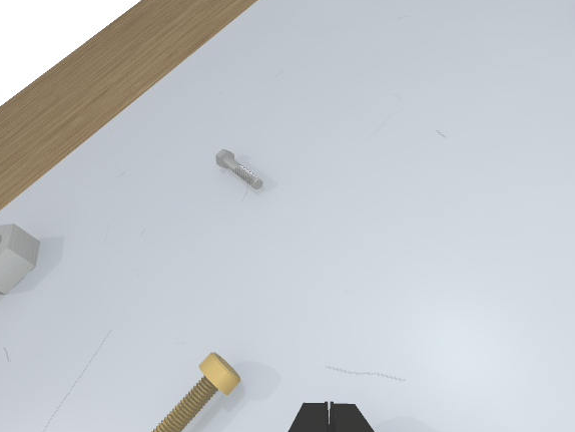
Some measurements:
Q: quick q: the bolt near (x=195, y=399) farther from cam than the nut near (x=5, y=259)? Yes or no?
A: no
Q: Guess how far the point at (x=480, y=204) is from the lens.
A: Depth: 16.5 centimetres.
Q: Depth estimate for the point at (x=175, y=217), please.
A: It's 24.0 centimetres away.
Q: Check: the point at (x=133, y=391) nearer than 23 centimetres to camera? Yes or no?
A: yes
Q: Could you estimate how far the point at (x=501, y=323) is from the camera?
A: I'd say 13.5 centimetres.
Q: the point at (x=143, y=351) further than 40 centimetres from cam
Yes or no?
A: no
